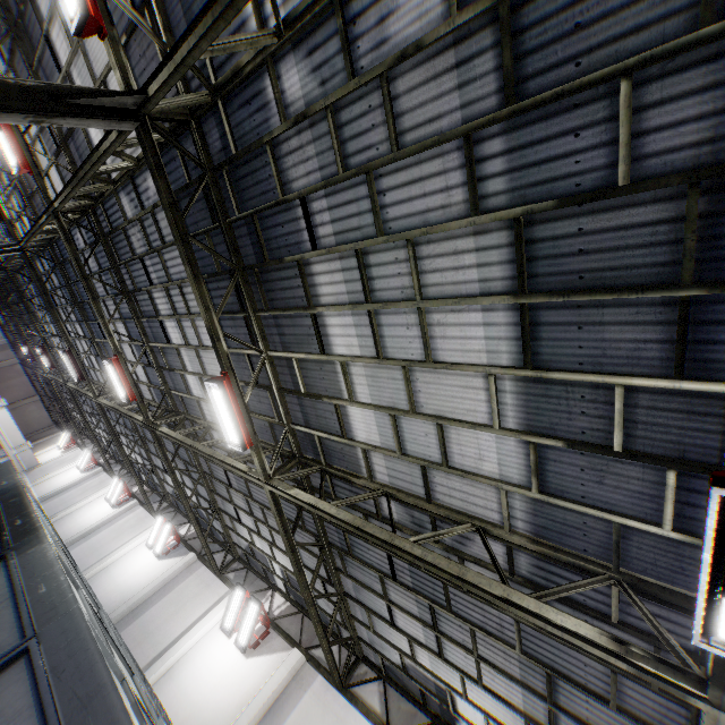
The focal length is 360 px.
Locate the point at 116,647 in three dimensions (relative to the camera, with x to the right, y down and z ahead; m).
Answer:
(-3.76, 4.35, 5.54)

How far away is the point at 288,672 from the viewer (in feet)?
37.4

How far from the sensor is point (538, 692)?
269 inches

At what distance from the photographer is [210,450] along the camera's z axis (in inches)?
413

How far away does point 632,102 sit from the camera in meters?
3.11

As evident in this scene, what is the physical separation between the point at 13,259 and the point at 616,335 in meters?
26.5

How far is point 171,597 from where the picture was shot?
50.3 feet

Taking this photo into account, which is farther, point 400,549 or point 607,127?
point 400,549

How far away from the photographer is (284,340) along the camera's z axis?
778 centimetres

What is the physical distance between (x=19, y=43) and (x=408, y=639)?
19.5m

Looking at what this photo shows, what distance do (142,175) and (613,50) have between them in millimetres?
9854

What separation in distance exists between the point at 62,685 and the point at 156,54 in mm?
9442

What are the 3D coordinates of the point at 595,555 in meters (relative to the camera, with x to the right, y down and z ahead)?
(3.20, 2.66, 4.98)

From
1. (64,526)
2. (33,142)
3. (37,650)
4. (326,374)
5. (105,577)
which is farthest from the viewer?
(64,526)

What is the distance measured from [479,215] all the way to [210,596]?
57.2 feet

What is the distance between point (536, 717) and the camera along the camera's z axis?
7.18 meters

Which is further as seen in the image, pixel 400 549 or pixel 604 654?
pixel 400 549

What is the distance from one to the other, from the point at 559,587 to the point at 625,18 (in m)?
6.04

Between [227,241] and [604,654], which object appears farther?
[227,241]

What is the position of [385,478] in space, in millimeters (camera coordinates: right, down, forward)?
(471, 2357, 7359)

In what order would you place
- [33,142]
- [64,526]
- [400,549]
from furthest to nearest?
[64,526] > [33,142] > [400,549]

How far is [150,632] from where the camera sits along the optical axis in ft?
45.9

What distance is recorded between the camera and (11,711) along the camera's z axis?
2.77 m
